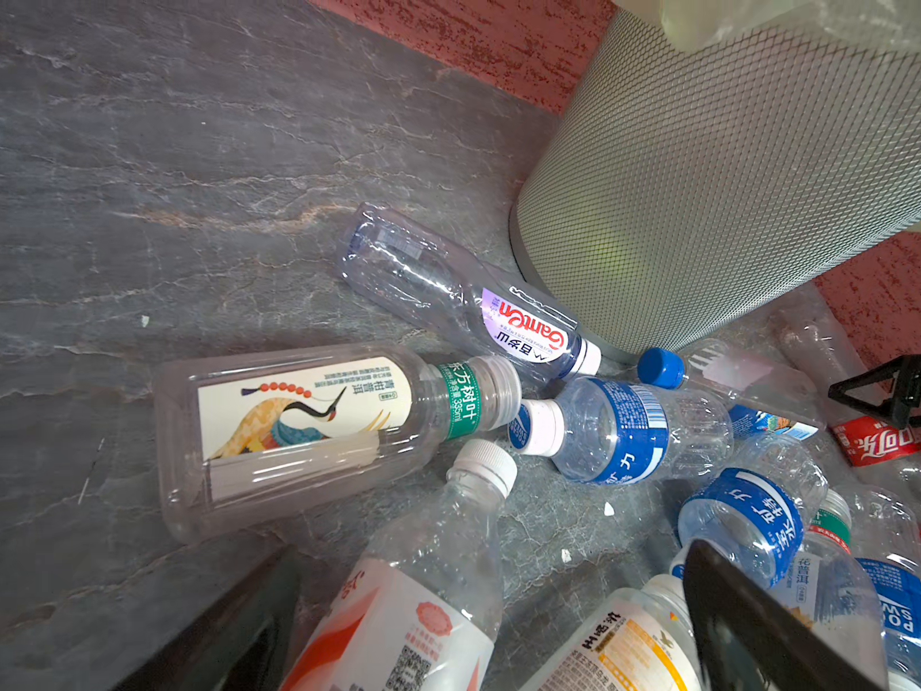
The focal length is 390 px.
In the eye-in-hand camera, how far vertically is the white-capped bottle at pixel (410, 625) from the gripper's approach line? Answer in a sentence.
Measured in the wrist cam image, the white-capped bottle at pixel (410, 625)'s vertical distance from the end effector's aim line is 5.3 cm down.
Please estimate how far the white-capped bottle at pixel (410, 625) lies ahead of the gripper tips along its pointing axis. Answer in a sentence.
The fingertips would come level with the white-capped bottle at pixel (410, 625) after a forward move of 1.8 cm.
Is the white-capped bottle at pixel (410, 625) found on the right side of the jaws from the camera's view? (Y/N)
N
